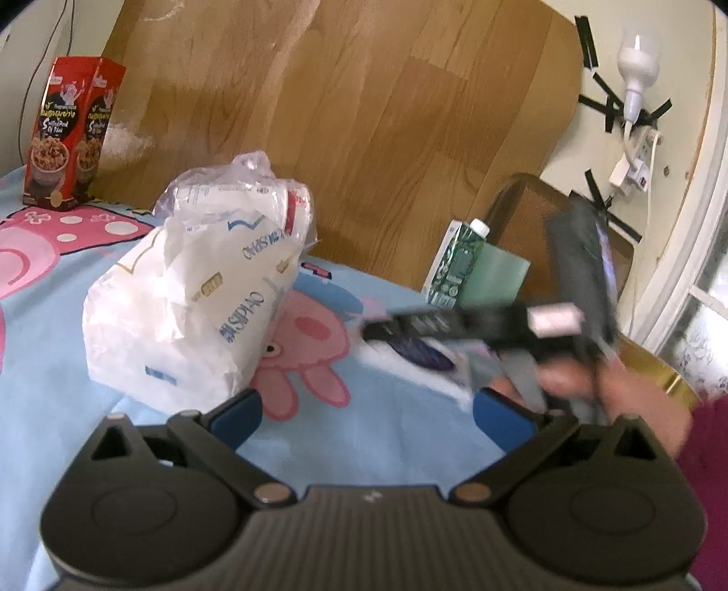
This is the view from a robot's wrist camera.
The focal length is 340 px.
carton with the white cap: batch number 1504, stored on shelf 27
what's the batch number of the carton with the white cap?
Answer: batch number 1504
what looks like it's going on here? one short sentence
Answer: someone is using a hand-held gripper to handle a small white packet on the table.
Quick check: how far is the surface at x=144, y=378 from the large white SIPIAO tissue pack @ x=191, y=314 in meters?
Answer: 0.041 meters
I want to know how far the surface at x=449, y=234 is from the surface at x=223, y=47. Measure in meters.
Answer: 0.427 meters
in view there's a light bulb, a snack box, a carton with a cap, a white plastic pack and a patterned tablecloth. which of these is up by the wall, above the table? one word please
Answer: bulb
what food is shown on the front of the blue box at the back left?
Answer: the box is red, and it shows a bowl of food
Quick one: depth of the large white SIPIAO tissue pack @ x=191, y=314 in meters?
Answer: 0.122 meters
